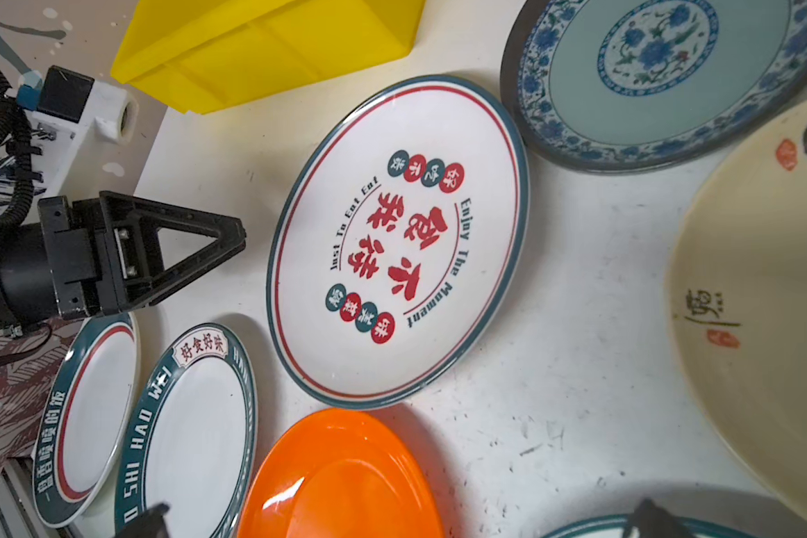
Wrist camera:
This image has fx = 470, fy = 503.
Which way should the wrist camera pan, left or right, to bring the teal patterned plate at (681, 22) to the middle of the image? Right.
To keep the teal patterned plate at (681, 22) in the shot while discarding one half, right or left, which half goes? Left.
